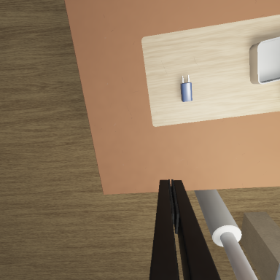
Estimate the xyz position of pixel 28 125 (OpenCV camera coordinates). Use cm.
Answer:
(-81.6, -11.0, 124.6)

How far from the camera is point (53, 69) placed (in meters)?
1.101

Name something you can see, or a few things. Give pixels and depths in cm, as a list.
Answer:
- plug (186, 91): 35.7 cm

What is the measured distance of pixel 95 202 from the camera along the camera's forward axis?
144.1cm

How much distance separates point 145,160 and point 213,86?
0.249m

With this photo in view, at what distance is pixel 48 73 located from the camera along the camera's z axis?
1.111m

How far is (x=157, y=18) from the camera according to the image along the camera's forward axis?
0.336 metres

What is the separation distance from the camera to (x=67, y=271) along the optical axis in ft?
5.817

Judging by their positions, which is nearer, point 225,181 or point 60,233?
point 225,181

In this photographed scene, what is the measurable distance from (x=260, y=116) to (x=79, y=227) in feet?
5.548

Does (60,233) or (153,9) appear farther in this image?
(60,233)

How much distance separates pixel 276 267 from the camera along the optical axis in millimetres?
985

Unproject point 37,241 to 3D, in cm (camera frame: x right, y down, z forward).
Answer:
(-99.7, 98.3, 164.8)

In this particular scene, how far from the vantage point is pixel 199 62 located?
0.356 metres

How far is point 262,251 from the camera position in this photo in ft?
3.700

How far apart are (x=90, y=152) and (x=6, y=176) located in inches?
29.59

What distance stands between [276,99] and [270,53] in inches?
4.14
